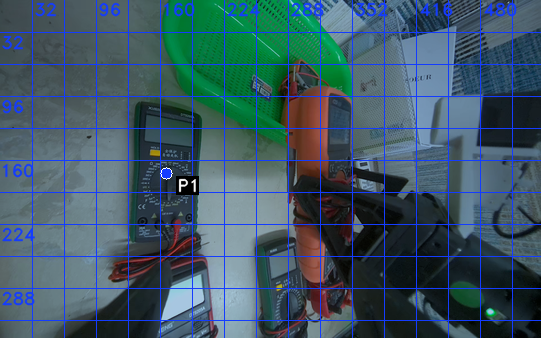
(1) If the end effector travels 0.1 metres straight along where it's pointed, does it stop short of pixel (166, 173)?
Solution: yes
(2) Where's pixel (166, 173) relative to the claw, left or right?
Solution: left
